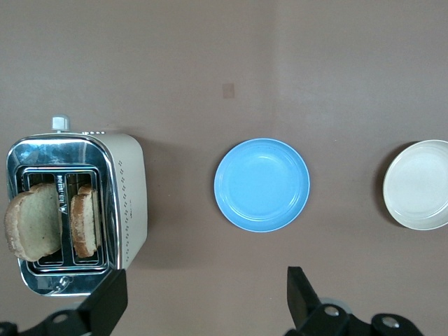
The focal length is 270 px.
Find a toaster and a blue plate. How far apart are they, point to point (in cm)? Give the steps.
Toaster: pixel (67, 159), depth ≈ 38.0 cm
Blue plate: pixel (262, 178), depth ≈ 57.5 cm
Offset in the image plane ≈ 30.2 cm
Depth offset = 57.5 - 38.0 = 19.5 cm
Total distance = sqrt(offset in the image plane^2 + depth offset^2) = sqrt(30.2^2 + 19.5^2) = 35.9 cm
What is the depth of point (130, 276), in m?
0.603
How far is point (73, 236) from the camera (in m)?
0.377
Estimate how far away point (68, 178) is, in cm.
39.0
